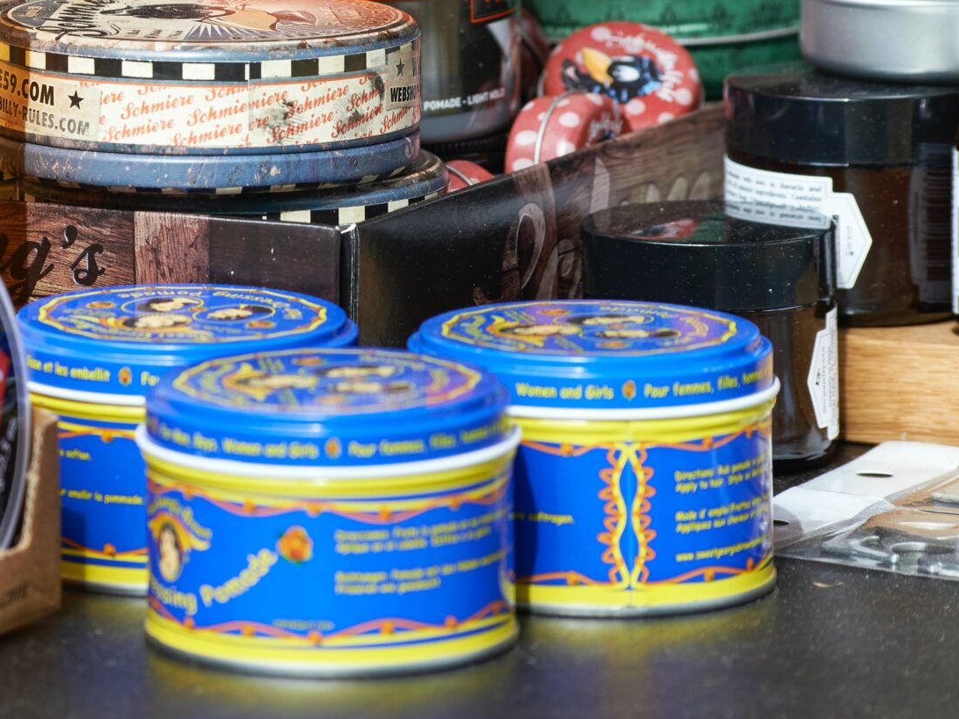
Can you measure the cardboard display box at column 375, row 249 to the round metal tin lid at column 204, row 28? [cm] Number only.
8

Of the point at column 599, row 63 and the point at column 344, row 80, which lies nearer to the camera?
point at column 344, row 80

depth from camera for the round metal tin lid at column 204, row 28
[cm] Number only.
97

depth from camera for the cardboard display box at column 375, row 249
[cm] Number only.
93

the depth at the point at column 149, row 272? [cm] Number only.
95

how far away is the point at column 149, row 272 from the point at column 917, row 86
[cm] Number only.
23

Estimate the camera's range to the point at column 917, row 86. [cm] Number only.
104

